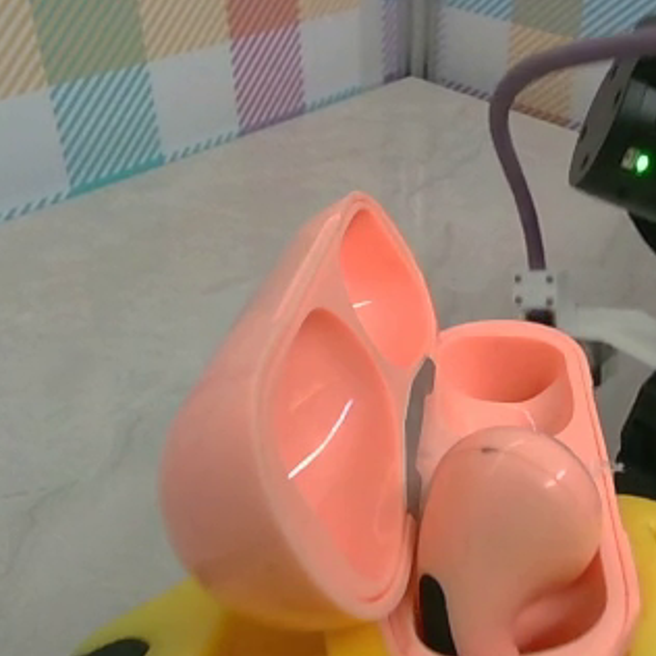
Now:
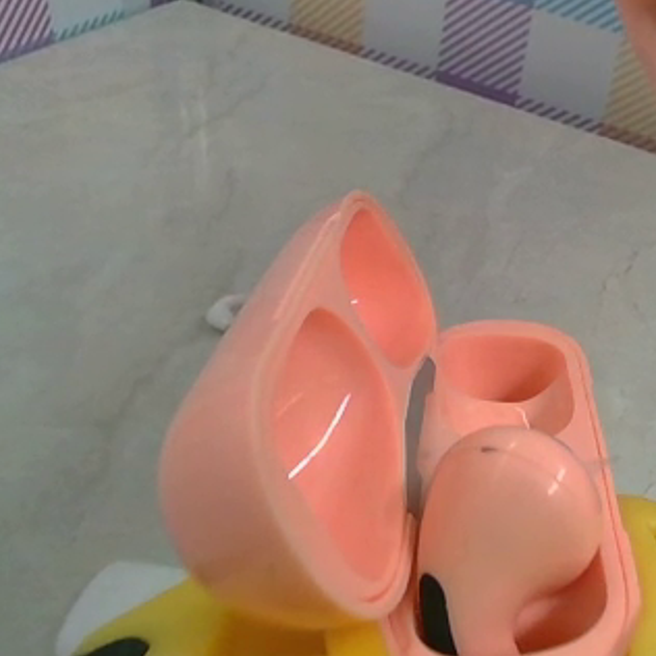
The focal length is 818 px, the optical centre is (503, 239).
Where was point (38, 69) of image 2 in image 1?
[293, 134]
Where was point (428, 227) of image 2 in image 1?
[627, 284]
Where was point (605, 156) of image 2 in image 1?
out of view
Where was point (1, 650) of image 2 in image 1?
hidden
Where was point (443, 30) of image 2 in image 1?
hidden
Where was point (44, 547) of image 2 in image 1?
hidden
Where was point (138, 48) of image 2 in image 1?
[373, 118]
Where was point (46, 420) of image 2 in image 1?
hidden
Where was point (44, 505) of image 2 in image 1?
hidden
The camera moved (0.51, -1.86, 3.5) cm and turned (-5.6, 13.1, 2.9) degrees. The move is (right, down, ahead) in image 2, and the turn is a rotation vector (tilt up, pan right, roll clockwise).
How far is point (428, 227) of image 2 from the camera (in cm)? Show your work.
Match in image 1: (627, 284)
Lens distortion: small
Without the rotation = (627, 284) rotated by (5.6, -13.1, -2.9) degrees = (439, 202)
Disparity in y = 202 − 227 = -25 px
Pixels from centre = 202 − 239 = -37 px
Depth = (focal length × move down − pixels from centre × move ahead) / disparity = (818 × (-1.86) − (-37) × 3.5) / (-25) = (-1521.48 − (-129.5)) / (-25) = -1391.98 / (-25) = 55.7 cm
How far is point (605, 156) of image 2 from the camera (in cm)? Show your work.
Match in image 1: out of view, so can't triangulate
Depth by eye ≈ 69.6 cm
